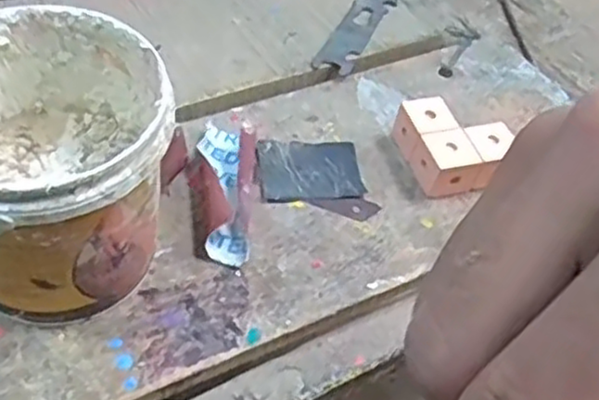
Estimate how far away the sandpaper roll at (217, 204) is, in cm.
44.7
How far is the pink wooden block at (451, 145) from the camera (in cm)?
48.0
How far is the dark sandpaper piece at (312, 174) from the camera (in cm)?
47.4
